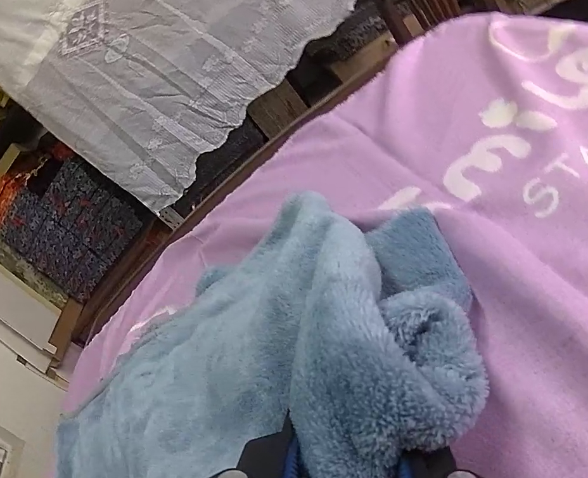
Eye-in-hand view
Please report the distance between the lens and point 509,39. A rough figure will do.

The distance from the camera to point 509,39 is 33 centimeters.

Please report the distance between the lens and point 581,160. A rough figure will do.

The z-distance from the camera to point 581,160 is 17 centimeters.

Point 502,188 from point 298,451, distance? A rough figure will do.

Point 502,188 and point 298,451 are 18 centimeters apart.

